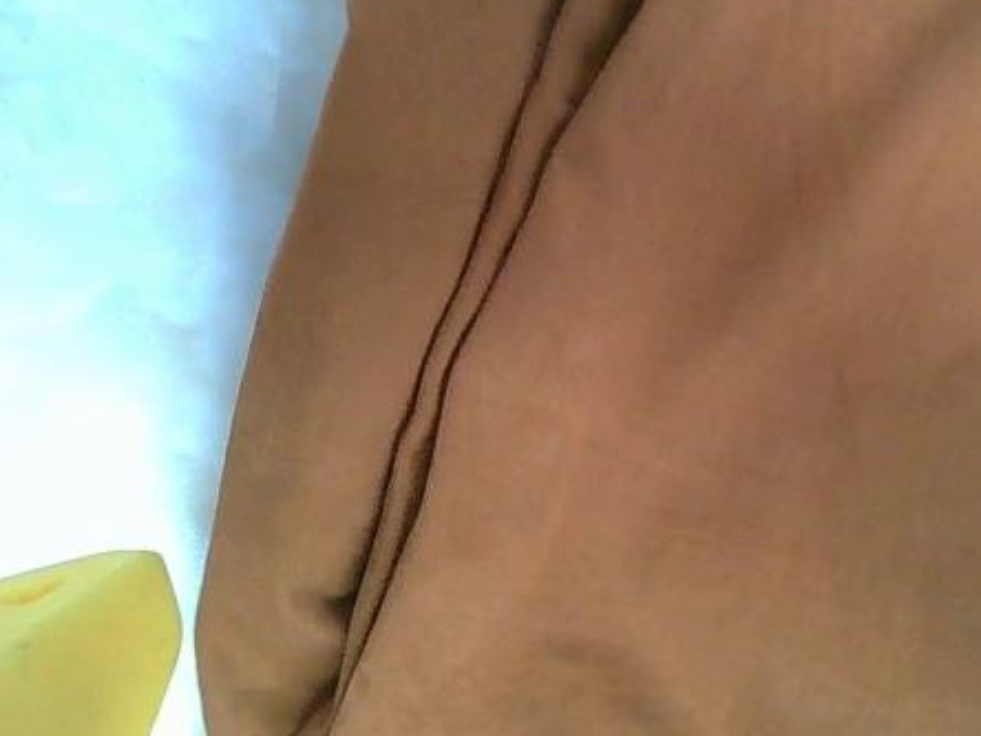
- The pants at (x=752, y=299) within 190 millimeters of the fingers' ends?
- Yes.
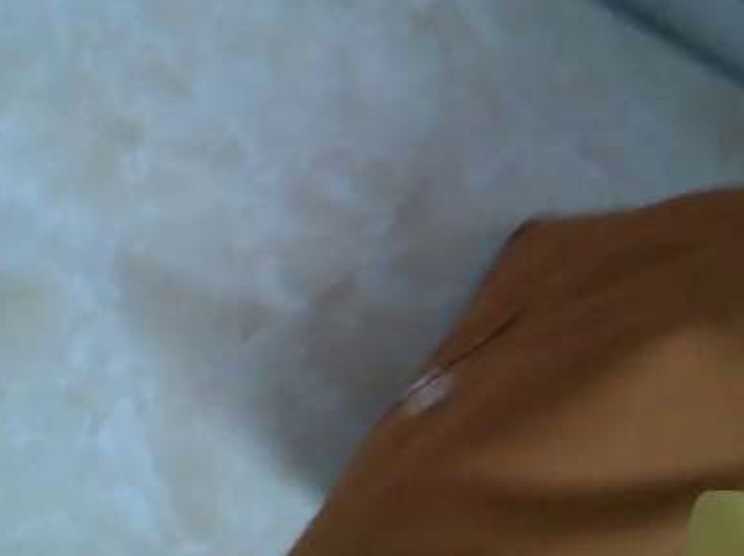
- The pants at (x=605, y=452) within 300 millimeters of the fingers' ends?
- Yes.
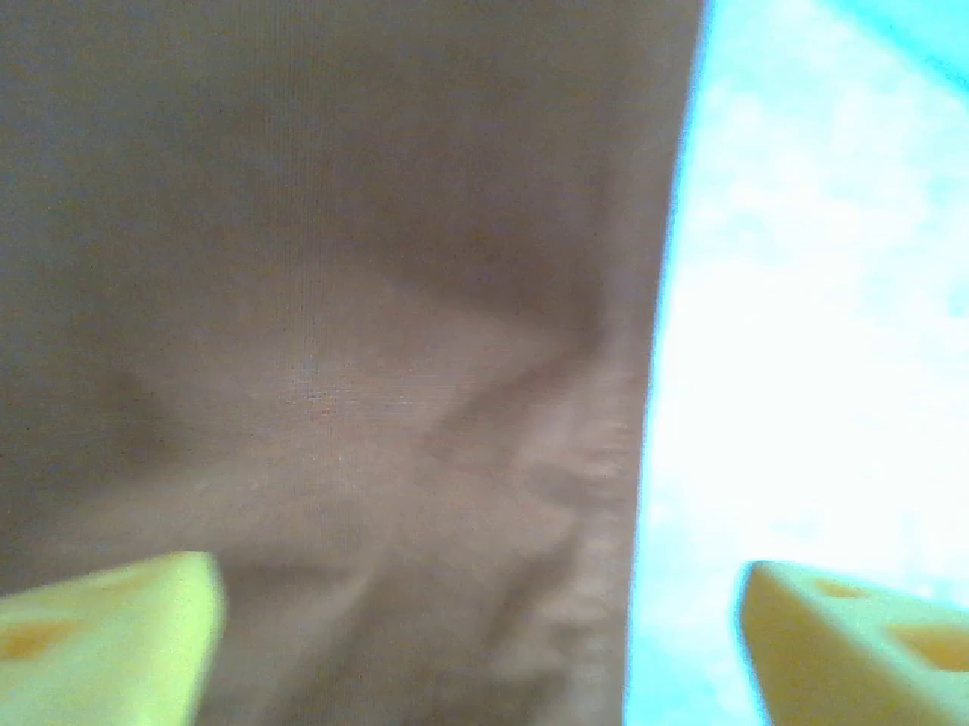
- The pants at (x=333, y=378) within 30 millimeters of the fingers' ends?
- No.
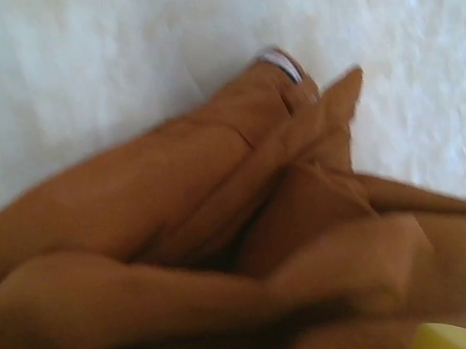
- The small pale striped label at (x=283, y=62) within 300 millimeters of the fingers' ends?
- Yes.
